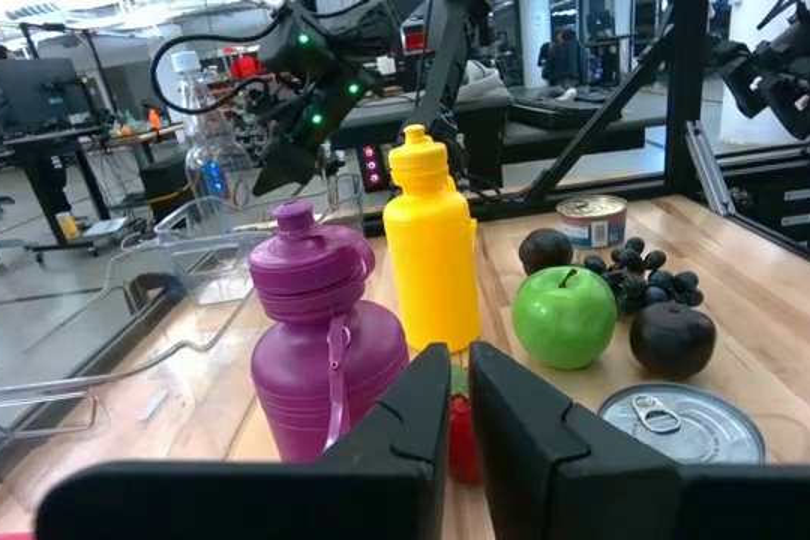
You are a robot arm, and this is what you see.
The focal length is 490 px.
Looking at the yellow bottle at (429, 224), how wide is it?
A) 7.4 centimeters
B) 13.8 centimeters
A)
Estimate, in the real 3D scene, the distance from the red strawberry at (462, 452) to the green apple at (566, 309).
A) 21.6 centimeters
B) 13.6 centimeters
B)
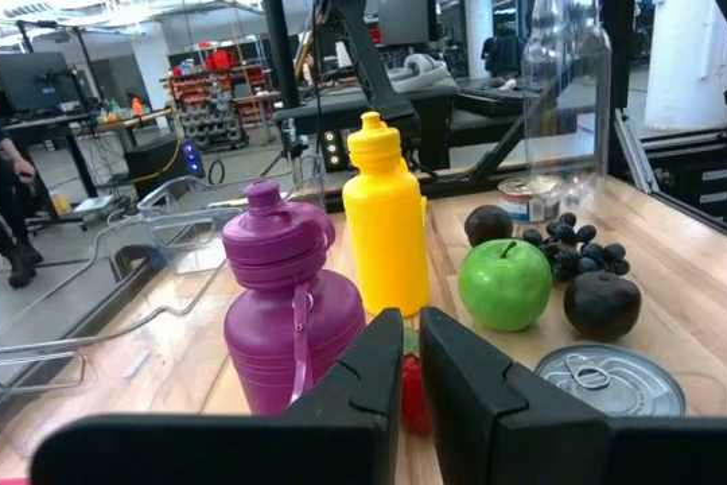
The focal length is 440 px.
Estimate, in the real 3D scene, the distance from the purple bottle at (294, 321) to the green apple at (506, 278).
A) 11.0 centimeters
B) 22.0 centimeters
B)
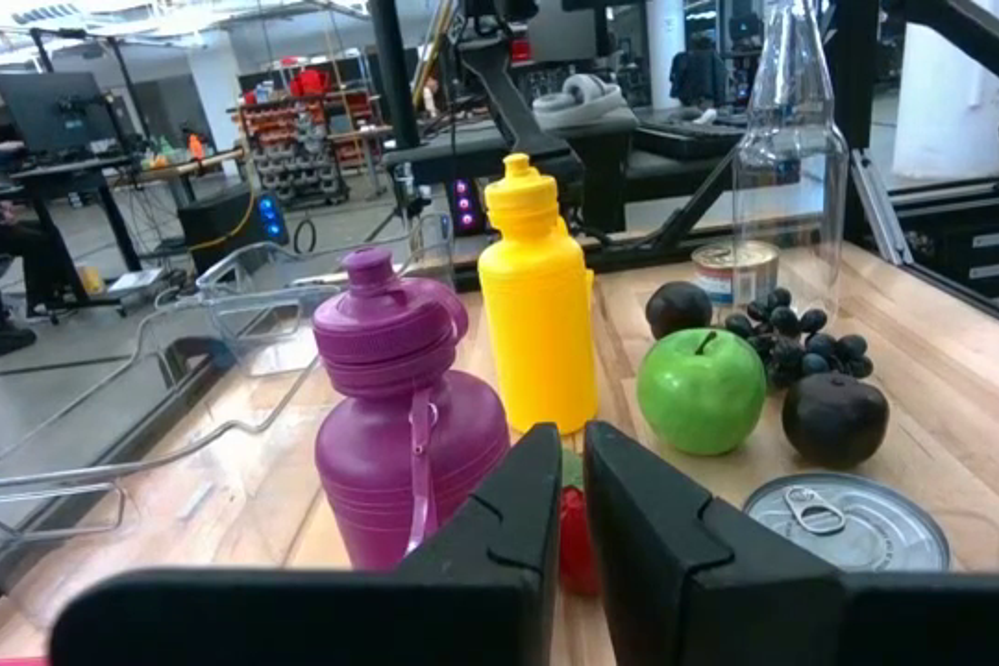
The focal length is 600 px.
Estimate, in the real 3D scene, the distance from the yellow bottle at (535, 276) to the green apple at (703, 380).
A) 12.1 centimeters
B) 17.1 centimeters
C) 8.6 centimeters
A)
